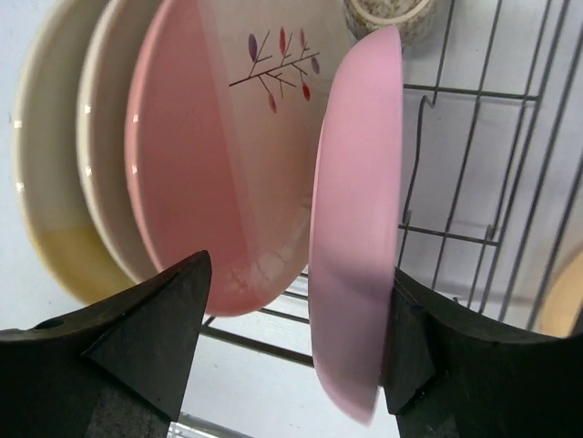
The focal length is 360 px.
How far must you still advance to be level with the cream-and-pink plate near [231, 81]? Reply in plain English.
Estimated 2.9 inches.
Operator check: the cream-and-pink plate near [231, 81] left or right of TCP? Reply in plain English.
Left, judging by the image.
